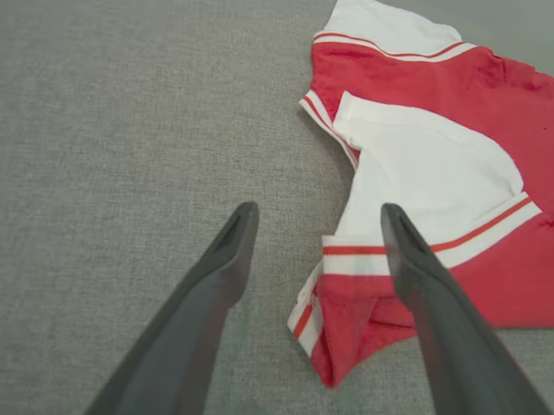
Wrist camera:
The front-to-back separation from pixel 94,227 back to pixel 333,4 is 12.7cm.
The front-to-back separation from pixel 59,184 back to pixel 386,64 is 6.8cm.
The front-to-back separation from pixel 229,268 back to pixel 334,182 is 10.0cm.
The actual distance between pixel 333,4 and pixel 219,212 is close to 24.4cm.
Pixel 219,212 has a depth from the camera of 16.2cm.
